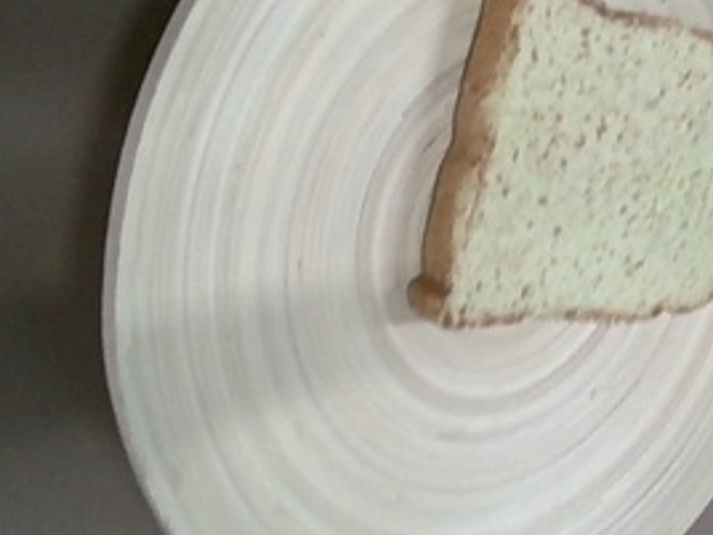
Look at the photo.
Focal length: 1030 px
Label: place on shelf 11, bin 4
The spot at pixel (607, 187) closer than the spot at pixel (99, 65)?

nope

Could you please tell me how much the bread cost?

Can't tell from the photo.

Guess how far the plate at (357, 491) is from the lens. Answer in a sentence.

As far as I can tell, the plate at (357, 491) is 0.339 m from the camera.

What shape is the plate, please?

The plate is round.

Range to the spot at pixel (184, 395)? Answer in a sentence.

The distance from the camera to the spot at pixel (184, 395) is 0.281 m.

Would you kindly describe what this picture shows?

A slice of bread with a brown crust rests on a round, whitish plate with concentric rings, set against a dark grey surface.

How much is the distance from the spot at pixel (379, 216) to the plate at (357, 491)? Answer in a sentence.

distance from the spot at pixel (379, 216) to the plate at (357, 491) is roughly 0.089 m

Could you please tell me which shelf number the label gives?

Shelf 11

